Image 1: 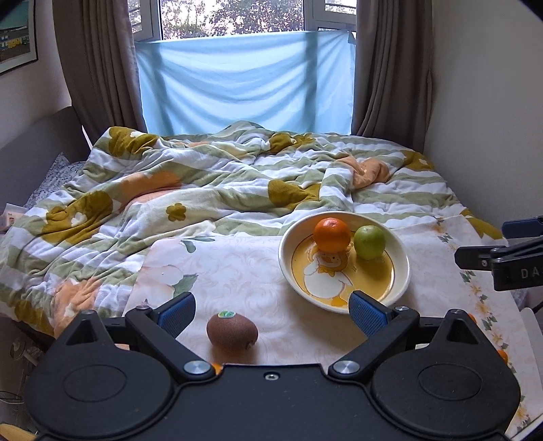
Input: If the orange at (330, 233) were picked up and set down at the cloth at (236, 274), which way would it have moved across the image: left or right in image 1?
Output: Left
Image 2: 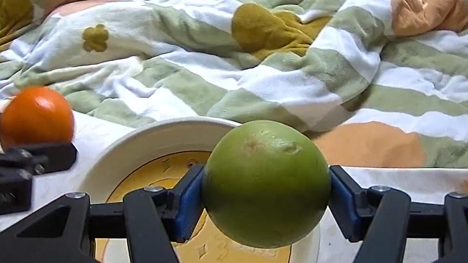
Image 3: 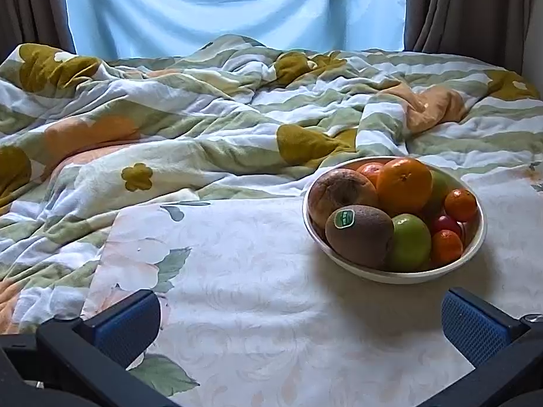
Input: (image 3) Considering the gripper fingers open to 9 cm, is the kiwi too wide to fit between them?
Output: Nope
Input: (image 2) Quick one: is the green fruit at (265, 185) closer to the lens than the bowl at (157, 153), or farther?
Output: Closer
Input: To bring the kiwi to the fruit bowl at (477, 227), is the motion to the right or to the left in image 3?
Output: Right
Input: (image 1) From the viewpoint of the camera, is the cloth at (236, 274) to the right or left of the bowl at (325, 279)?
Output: Left
